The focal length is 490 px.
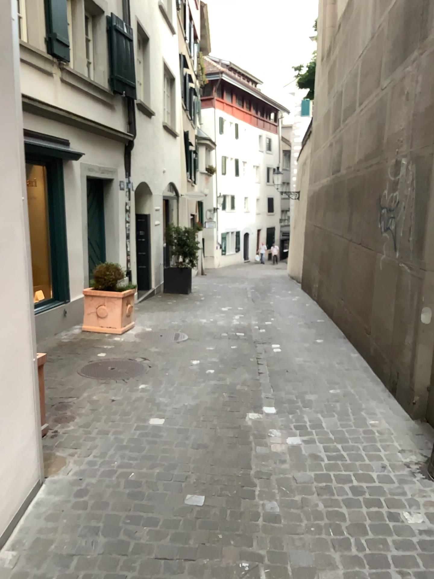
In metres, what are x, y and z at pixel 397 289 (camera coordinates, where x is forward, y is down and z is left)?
(4.14, 0.01, -1.53)

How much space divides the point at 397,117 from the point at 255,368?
2673 mm

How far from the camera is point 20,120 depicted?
2.27 meters

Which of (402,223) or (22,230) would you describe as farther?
(402,223)

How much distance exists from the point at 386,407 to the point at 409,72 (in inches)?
107

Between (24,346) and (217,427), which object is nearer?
(24,346)

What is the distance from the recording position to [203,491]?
8.79 ft

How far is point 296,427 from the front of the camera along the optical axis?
3533 mm

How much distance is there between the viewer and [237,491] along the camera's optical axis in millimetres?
2695

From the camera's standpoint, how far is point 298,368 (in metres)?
4.92

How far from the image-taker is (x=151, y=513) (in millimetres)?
2453

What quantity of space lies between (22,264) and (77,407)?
5.86ft

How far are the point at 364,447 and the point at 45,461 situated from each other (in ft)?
6.52

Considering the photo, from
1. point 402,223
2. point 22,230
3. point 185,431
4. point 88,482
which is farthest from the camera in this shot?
point 402,223

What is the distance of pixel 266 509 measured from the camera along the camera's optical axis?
2.54 metres

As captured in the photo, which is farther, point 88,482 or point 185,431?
point 185,431

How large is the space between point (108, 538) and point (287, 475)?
1.11 metres

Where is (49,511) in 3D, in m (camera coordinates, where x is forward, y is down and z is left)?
(2.44, 1.12, 0.85)

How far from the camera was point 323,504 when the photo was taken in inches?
102

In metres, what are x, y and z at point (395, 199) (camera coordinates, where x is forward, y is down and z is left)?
(4.26, -0.78, -1.56)

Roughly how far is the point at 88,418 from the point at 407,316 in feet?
8.50

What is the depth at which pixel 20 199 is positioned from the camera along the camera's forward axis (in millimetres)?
2314

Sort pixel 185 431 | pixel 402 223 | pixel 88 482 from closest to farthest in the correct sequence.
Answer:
pixel 88 482
pixel 185 431
pixel 402 223
